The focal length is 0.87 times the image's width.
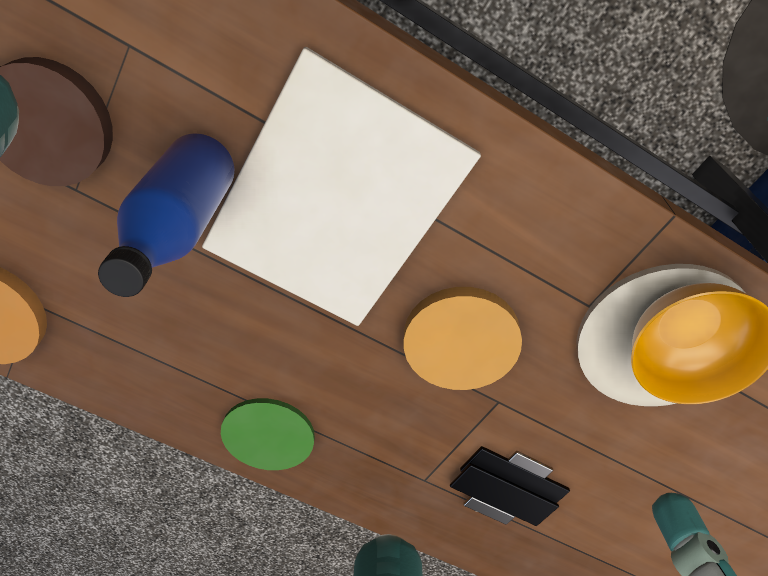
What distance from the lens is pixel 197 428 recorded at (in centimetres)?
72.2

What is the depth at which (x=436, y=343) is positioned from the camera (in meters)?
0.63

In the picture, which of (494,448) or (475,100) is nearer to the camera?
(475,100)

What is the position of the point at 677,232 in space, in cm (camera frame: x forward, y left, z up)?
(57.0, -25.0, 4.7)

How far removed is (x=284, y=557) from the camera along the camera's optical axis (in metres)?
2.13

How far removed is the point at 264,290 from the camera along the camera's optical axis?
0.62m

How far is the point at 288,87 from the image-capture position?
1.675ft

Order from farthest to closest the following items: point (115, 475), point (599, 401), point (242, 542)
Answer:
point (242, 542) > point (115, 475) > point (599, 401)

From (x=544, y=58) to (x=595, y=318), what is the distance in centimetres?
81.4

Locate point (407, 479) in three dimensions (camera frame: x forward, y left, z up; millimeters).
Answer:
(750, -26, -214)

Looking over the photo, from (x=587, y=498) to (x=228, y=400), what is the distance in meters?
0.41

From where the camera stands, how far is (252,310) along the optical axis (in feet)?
2.08

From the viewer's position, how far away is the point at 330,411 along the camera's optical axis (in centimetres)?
70.0

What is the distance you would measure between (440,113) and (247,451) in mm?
421

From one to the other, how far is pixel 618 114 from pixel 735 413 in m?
0.81

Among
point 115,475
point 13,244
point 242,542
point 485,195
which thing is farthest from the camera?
point 242,542

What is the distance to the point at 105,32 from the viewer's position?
0.50 meters

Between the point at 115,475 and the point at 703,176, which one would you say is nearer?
the point at 703,176

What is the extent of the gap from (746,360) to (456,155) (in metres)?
0.32

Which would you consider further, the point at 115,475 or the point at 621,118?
the point at 115,475

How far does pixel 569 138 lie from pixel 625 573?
56.1 centimetres

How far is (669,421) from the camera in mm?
686

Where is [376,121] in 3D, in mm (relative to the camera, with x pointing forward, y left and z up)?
(522, 6, 130)
